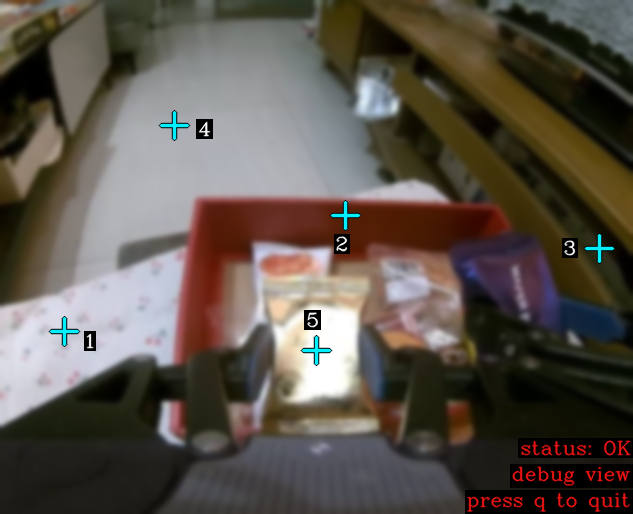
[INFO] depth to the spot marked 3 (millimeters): 346
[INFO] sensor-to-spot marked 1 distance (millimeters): 254
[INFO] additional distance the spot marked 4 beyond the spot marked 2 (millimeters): 689
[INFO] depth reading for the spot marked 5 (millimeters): 149
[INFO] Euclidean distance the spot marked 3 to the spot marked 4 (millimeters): 1094
